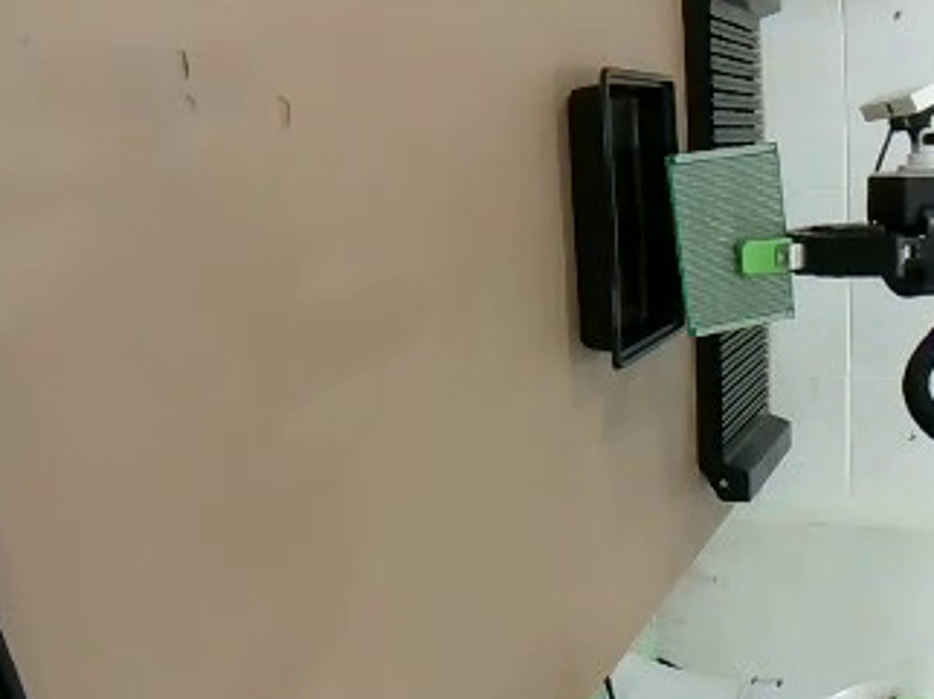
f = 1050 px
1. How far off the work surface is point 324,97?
0 millimeters.
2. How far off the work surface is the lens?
262 millimeters.
